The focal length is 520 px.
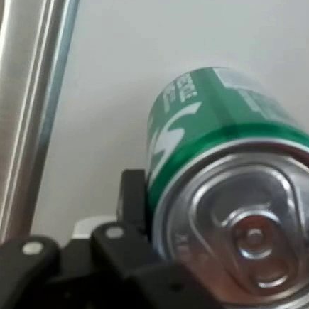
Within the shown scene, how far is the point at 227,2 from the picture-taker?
23.1cm

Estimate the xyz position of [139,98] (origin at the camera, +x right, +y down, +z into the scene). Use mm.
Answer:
(-7, -26, 241)

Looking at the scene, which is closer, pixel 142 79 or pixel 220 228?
pixel 220 228

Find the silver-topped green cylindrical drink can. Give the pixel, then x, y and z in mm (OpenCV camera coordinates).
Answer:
(213, 104), at (18, -16, 162)

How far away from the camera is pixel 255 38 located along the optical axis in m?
0.235

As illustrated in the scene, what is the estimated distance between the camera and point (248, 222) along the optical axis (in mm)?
136

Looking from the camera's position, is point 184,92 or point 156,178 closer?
point 156,178

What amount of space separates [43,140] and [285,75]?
0.116 meters

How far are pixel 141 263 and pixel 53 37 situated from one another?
0.149m

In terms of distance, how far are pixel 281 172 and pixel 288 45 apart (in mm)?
117

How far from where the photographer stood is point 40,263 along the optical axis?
0.362 feet

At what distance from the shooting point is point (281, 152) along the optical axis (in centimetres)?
13.4

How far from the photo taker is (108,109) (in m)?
0.242

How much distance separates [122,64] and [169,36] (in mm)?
25

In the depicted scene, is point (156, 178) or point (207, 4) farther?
point (207, 4)

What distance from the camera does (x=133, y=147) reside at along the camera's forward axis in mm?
246

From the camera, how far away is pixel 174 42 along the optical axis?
0.234 meters

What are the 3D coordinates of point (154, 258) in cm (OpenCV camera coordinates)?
(0.0, 2.2, 11.2)
